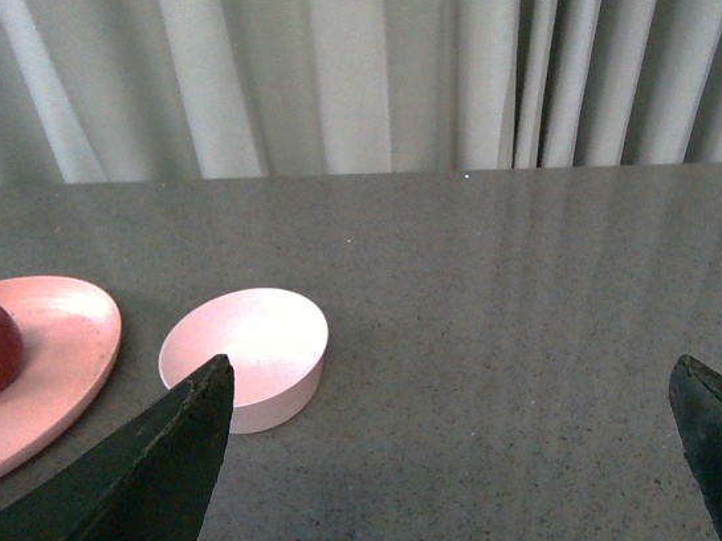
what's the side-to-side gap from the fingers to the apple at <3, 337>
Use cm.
32 left

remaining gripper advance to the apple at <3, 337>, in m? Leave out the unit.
0.23

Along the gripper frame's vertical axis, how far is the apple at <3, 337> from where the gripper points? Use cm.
19 down

